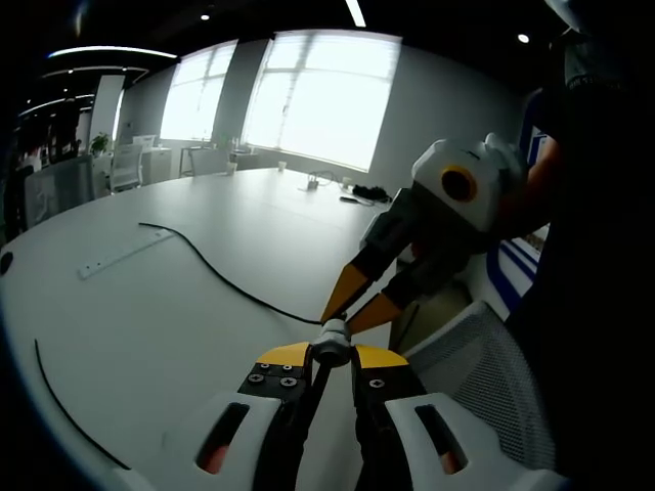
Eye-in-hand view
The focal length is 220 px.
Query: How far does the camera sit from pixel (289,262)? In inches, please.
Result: ~20.3 inches.
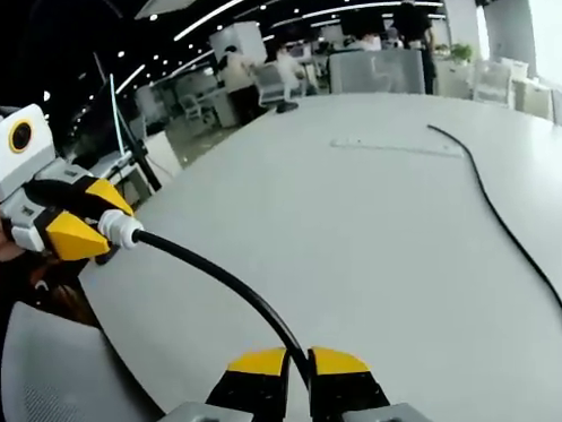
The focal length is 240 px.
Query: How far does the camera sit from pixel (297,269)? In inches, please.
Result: ~11.0 inches.
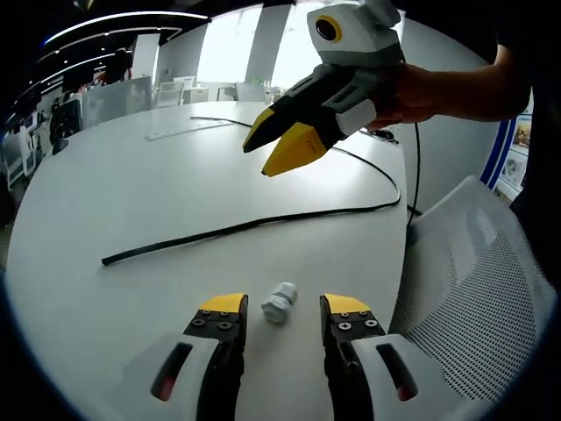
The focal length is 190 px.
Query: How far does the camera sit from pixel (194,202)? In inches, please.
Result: ~8.8 inches.
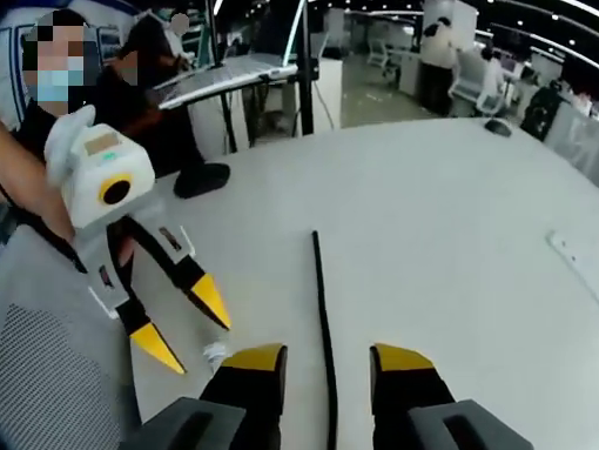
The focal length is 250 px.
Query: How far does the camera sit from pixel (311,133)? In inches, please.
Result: ~25.3 inches.
